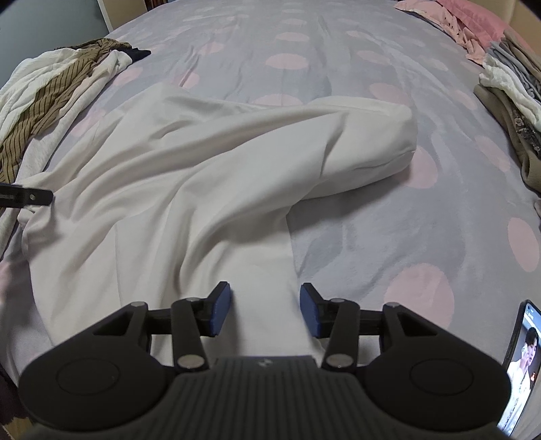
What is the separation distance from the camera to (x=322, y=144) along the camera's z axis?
0.566 ft

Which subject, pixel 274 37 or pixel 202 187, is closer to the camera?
pixel 202 187

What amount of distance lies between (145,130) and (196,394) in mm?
307

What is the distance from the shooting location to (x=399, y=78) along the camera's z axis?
1.114ft

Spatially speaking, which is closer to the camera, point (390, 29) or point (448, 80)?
point (448, 80)

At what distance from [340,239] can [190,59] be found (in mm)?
441

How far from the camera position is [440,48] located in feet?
1.518

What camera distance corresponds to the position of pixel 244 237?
19.5cm

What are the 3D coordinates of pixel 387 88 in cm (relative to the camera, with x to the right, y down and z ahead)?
(18.4, -21.4, 32.0)

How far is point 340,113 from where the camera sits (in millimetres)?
187

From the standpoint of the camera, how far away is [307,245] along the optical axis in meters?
0.201

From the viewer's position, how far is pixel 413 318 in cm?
7.5

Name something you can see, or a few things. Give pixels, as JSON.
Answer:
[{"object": "phone", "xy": [521, 369]}]

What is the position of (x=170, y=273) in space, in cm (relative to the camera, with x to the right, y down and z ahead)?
(-6.8, 3.3, 16.2)

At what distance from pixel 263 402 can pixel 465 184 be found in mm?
306

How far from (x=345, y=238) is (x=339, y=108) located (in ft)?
0.364

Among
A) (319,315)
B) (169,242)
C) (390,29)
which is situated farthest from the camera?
(390,29)

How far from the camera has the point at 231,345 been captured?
162mm
